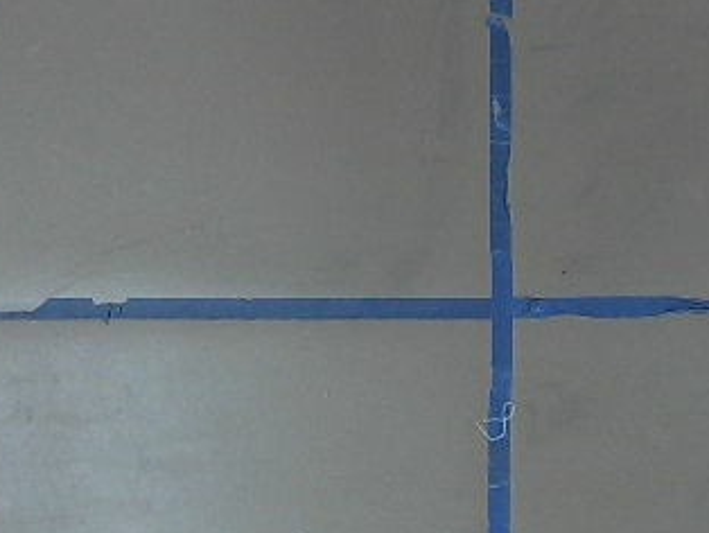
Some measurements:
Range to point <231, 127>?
About 496 mm.
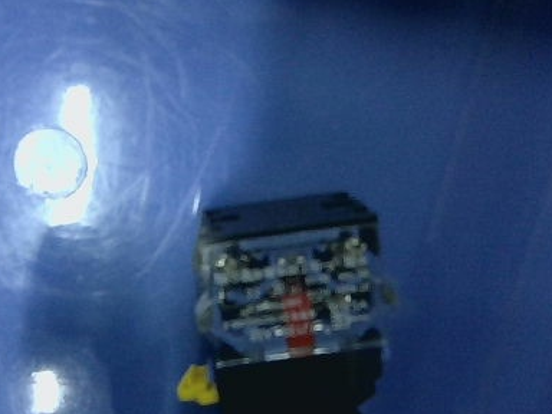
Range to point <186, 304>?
About 151 mm.
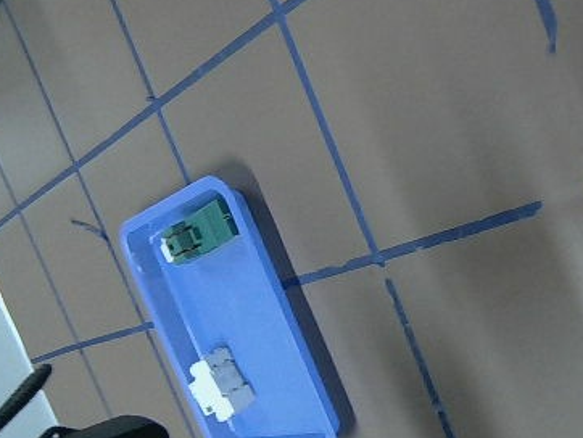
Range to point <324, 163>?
About 710 mm.
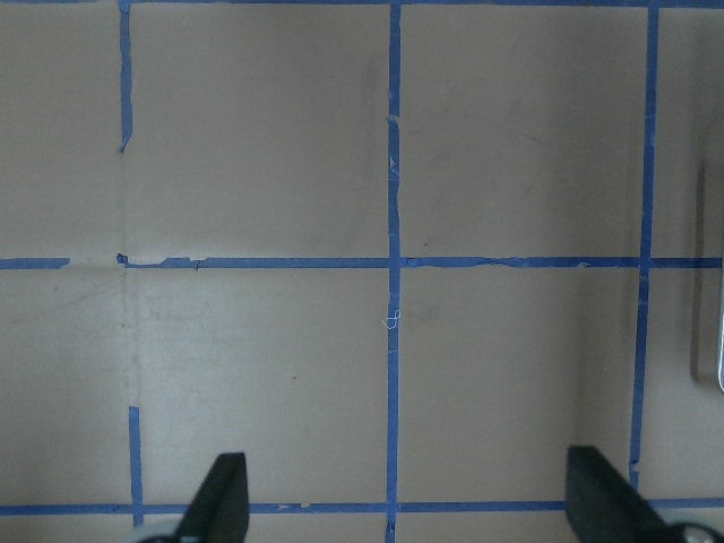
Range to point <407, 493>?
About 512 mm.
